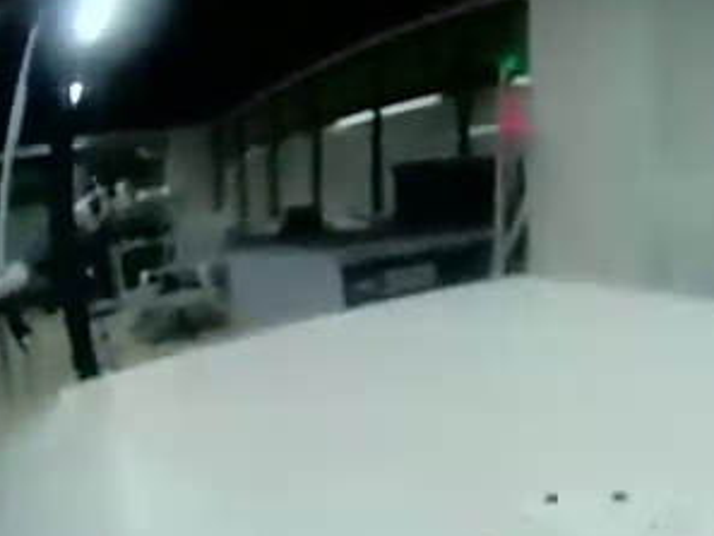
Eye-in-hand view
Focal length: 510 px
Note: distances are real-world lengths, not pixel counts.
- need distance point (674, 85) to point (681, 412)
Round it. Tell me briefly.
- ~2.4 m
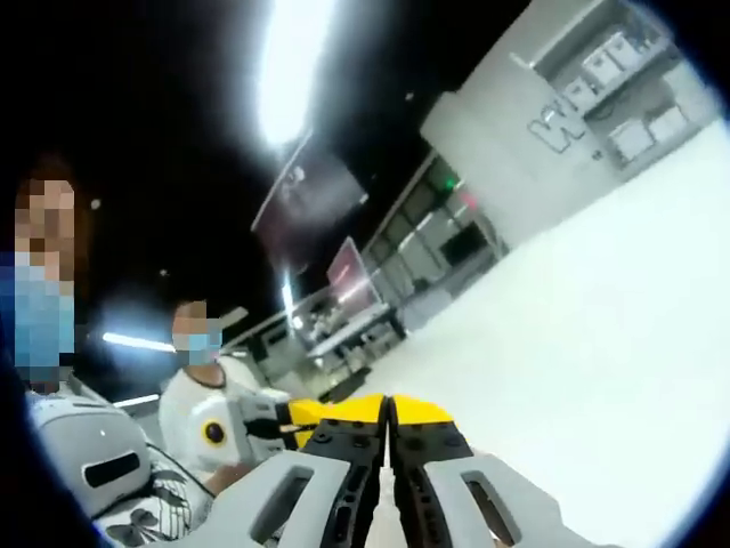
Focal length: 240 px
- need distance point (570, 170) to point (430, 248)
Round it. Tell me briefly.
- ~2.8 m
